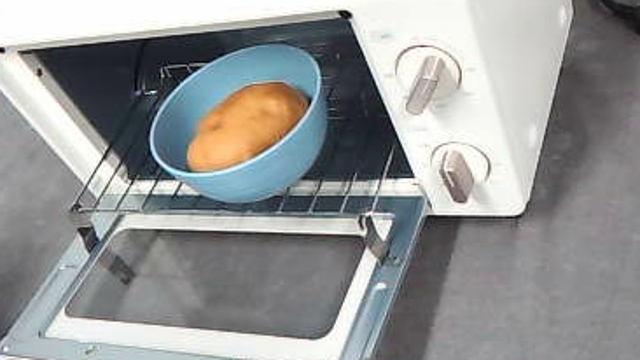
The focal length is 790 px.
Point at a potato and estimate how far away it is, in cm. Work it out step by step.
Location: (256, 116)
Edges: (187, 163), (296, 90)
Apparent span = sqrt((296 - 187)**2 + (163 - 90)**2) = 131 px
Actual span ~ 8.4 cm
Distance from the camera = focal length * actual span / apparent span = 790 * 8.4 / 131 = 50.7 cm
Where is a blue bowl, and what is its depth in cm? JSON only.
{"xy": [271, 172], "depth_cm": 48.4}
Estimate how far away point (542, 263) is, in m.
0.514
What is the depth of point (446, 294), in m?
0.526
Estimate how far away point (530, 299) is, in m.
0.500
